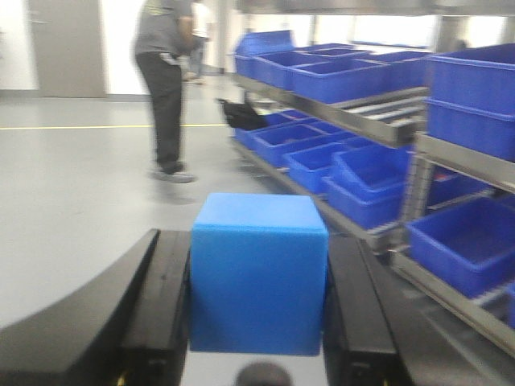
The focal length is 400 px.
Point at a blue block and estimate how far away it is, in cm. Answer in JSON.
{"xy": [260, 244], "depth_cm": 9.6}
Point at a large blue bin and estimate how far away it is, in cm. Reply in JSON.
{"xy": [463, 241], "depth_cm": 173.1}
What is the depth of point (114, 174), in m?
2.839
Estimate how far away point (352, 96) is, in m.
2.112
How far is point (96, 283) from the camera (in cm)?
8.9
